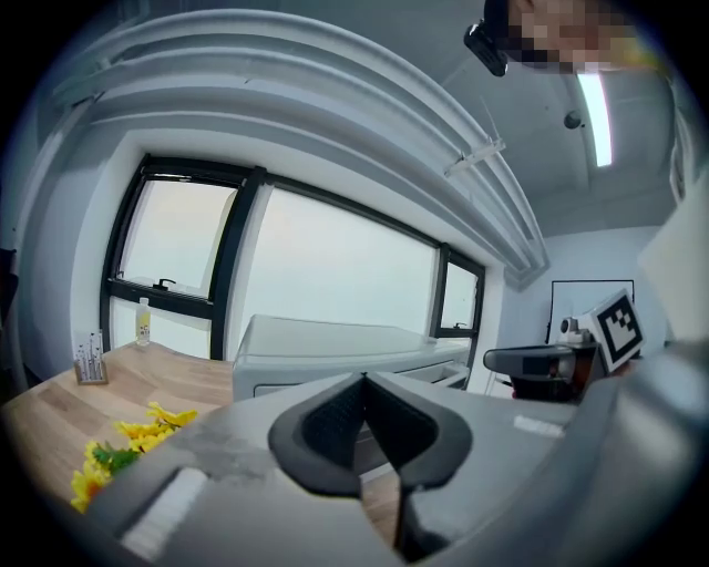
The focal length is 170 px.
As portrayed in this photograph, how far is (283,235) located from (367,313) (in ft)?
2.604

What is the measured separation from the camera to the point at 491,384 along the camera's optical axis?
1577 mm

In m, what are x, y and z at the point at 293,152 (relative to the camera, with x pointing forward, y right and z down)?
(0.706, -0.335, -0.699)

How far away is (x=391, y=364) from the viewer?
197 millimetres

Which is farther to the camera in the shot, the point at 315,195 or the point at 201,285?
the point at 315,195

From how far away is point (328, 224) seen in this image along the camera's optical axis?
3.629ft

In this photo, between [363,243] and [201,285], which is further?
[363,243]

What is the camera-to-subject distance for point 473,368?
1730 mm

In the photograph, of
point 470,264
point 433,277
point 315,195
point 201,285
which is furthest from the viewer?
point 470,264

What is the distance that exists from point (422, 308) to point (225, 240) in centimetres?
157.5

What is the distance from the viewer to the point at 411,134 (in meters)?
0.693

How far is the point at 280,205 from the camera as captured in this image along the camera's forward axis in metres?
0.968

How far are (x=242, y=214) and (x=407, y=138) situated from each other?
40.02 inches

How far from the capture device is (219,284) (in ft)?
2.451

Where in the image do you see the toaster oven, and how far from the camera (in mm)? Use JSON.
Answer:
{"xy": [332, 343], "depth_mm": 234}

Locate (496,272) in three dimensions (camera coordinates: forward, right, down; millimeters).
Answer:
(1730, 1751, -155)

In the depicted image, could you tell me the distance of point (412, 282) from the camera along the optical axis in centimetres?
141.6

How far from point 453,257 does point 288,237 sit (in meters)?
1.560
